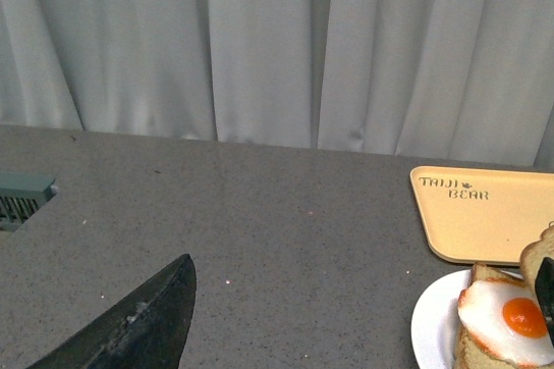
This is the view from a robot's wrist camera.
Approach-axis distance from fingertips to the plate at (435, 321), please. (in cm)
20.6 cm

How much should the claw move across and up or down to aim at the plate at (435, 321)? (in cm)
10.0 cm right, 23.9 cm down

